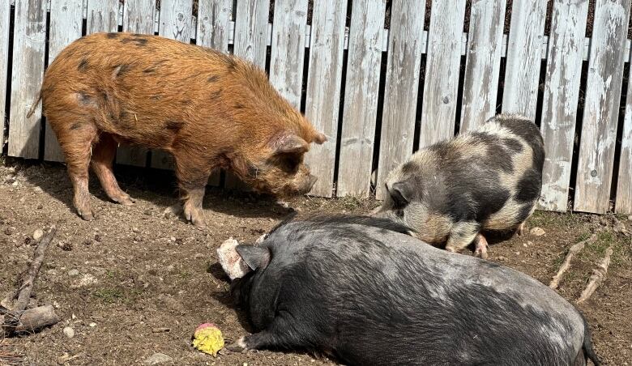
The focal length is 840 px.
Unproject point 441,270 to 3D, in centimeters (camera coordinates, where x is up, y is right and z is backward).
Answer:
(-44, 62, -416)

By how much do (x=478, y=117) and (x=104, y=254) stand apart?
9.80ft

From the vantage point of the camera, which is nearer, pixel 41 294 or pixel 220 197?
pixel 41 294

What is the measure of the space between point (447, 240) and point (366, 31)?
1.71 metres

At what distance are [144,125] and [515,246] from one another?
2.85 metres

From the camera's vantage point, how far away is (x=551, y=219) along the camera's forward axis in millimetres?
6484

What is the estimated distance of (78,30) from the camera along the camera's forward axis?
6.53m

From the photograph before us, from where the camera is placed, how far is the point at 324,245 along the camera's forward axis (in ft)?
14.5

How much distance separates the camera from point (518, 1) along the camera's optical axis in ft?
20.5

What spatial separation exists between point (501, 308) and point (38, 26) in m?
4.38

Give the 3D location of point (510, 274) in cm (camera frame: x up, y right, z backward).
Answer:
(-45, 97, -416)

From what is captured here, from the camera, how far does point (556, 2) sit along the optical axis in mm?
6242

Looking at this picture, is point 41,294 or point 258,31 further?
point 258,31

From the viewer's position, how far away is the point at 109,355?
4254mm

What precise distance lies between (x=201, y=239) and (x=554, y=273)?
243cm

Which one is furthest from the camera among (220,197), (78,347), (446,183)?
(220,197)

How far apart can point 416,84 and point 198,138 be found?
5.68ft

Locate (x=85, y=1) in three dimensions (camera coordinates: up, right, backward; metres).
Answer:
(1.42, -1.80, -6.51)

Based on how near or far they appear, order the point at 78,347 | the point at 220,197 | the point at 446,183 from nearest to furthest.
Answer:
the point at 78,347 → the point at 446,183 → the point at 220,197

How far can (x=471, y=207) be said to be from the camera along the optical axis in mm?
5801

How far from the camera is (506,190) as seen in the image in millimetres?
5867

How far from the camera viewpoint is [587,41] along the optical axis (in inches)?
249

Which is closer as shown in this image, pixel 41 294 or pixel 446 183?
pixel 41 294
